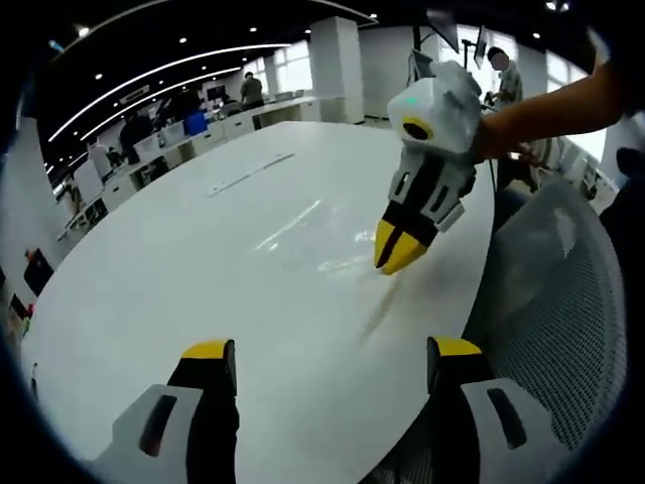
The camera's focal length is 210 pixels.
Q: Say which is nearer to the lens: the thin strip located at column 247, row 173 or the white round table located at column 181, row 262.
A: The white round table
Q: Which one is more distant from the lens: the surface at column 278, row 245 or the surface at column 320, row 214?
A: The surface at column 320, row 214
Q: How far away from the viewer does the surface at column 480, row 193 sit (cm)? No need to be exact.
A: 39 centimetres
Q: what depth is the surface at column 274, row 416 at
I need it in cm. No need to be exact.
A: 14 centimetres
Q: Compute the depth difference, the surface at column 197, row 270 minus the surface at column 475, row 260. I need it in cm. No need to be exact.
A: 4 centimetres
Q: the depth at the surface at column 366, row 355 (cm)? No need to be exact.
A: 19 centimetres
Q: How far are the thin strip located at column 247, row 173 and the surface at column 480, row 193 from each other (cm)? No need to be exact.
A: 61 centimetres
